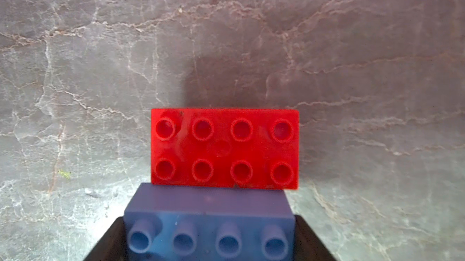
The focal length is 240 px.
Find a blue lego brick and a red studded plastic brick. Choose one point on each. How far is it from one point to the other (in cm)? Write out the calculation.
Blue lego brick: pixel (208, 237), depth ≈ 8.5 cm
Red studded plastic brick: pixel (213, 147), depth ≈ 10.0 cm
Offset across the image ≈ 2.8 cm
Depth offset = 10.0 - 8.5 = 1.5 cm
Distance = √(offset across the image² + depth offset²) = √(2.8² + 1.5²) = 3.2 cm
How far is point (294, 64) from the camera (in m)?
0.13
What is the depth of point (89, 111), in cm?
14.6
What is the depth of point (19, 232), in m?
0.15
